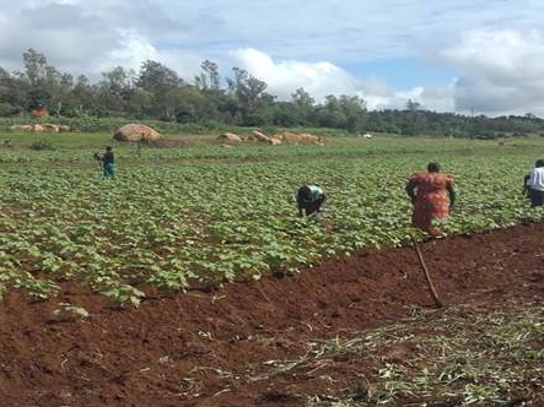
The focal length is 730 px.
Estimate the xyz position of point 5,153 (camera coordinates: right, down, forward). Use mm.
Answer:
(-16168, -3073, 47837)

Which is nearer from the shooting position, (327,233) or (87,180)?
(327,233)

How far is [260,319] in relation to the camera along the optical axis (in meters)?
8.48

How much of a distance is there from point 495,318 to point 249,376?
9.69ft

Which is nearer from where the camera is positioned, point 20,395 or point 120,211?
point 20,395

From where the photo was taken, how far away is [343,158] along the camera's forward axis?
51.7 m

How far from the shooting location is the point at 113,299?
9179 mm

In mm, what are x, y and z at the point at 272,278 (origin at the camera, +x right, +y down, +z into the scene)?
(17, 1029, 10026)

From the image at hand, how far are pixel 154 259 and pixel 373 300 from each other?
3.25 meters

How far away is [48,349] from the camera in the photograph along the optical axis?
24.7ft

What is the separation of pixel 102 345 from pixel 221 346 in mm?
1171

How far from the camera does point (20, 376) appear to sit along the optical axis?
270 inches

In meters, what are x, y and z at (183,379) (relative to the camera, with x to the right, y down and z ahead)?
(-0.76, 1.56, 6.63)

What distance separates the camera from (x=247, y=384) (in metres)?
6.40

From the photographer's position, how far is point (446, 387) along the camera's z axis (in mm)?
5646

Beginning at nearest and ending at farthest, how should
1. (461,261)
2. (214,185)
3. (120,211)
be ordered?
(461,261), (120,211), (214,185)

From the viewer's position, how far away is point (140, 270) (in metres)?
10.7

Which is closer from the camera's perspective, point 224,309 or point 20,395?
point 20,395

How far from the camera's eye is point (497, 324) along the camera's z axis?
7.56m

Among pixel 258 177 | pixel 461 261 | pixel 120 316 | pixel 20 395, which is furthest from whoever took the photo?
pixel 258 177

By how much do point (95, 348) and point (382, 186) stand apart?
21002mm

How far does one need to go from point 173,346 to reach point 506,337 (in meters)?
3.33

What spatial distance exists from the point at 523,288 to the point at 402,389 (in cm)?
454
